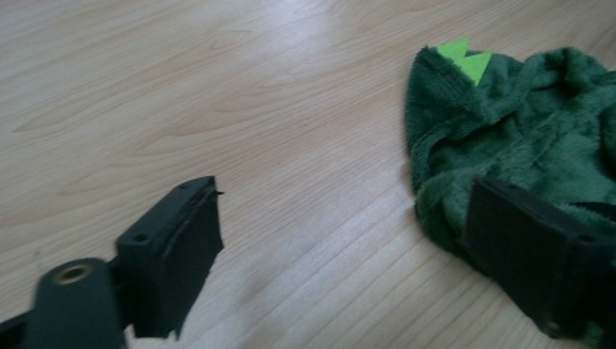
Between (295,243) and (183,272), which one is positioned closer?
(183,272)

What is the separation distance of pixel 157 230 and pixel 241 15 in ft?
0.704

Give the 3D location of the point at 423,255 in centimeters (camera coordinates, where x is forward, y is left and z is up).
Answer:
(15.4, -5.6, -3.9)

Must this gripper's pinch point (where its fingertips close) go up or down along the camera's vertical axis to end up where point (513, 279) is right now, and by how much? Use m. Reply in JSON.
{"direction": "down", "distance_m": 0.019}

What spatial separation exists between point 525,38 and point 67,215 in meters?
0.318

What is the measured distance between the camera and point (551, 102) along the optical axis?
19.3 centimetres

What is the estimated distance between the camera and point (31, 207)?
0.527ft

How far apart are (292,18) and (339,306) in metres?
0.201

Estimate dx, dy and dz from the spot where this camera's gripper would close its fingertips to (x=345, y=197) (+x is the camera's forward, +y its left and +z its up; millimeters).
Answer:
(54, -10, -4)

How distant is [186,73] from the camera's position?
206 mm

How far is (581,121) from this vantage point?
168 mm

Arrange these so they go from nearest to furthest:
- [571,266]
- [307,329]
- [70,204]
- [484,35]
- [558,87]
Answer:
[571,266]
[307,329]
[70,204]
[558,87]
[484,35]

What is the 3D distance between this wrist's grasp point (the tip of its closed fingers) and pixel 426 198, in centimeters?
6.1

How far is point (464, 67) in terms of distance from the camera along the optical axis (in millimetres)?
187

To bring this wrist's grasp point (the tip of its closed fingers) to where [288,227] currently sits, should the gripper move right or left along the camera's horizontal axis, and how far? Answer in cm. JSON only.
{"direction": "left", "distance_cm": 2.0}

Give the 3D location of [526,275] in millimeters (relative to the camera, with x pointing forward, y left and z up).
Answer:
(75, -53, -24)

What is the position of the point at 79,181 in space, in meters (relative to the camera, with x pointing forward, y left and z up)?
(0.168, 0.123, -0.003)

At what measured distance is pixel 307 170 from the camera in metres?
0.175

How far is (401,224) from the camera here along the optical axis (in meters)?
0.161

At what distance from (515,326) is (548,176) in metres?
0.074

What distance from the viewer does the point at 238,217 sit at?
0.528ft

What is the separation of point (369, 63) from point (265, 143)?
9.5 centimetres

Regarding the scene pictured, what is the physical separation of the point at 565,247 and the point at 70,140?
22.5 cm

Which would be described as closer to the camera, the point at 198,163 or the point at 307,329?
the point at 307,329

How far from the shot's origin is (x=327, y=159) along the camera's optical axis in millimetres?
179

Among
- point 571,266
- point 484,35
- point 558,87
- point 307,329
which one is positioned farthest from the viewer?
point 484,35

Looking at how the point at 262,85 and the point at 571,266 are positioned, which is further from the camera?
the point at 262,85
